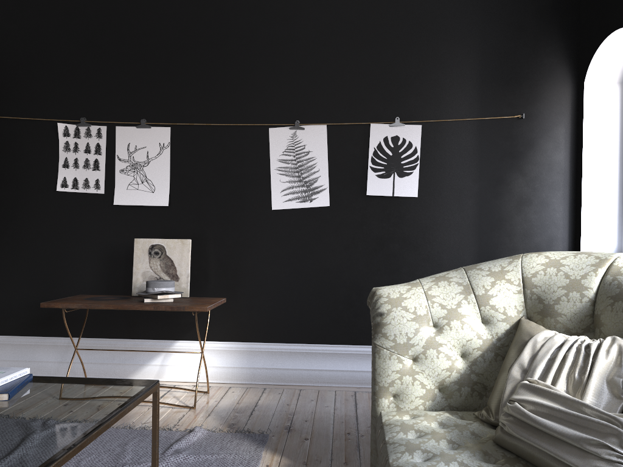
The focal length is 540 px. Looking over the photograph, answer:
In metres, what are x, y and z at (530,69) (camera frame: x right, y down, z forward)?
(1.71, -1.37, 4.21)

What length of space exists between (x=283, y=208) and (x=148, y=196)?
1.10 metres

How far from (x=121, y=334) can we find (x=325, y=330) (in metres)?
1.68

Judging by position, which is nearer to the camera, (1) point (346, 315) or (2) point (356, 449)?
(2) point (356, 449)

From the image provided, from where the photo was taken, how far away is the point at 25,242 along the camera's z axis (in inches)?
176

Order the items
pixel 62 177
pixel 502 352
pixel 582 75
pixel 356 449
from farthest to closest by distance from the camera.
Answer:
pixel 62 177 → pixel 582 75 → pixel 356 449 → pixel 502 352

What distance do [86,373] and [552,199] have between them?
12.5 ft

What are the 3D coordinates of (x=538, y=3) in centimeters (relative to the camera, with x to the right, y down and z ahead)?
(177, -187, 421)

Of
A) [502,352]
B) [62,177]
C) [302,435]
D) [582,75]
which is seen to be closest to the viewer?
[502,352]

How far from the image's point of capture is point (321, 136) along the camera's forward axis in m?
4.32

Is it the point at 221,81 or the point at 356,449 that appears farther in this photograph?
the point at 221,81

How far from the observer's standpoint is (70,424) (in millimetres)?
1732

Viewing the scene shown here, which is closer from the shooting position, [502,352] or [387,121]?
[502,352]

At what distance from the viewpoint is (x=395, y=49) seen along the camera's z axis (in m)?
4.27

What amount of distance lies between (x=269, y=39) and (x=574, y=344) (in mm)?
3347

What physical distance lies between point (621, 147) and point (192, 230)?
3.39m

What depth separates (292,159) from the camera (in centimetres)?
433

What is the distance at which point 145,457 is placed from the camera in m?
2.84

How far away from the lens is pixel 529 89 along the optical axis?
13.8ft

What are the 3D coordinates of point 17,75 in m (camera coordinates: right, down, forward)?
(-2.43, -1.40, 4.46)

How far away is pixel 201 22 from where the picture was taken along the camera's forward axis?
14.3 feet

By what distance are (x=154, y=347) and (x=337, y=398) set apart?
1.56 m

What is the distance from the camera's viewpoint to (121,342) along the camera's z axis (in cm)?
443
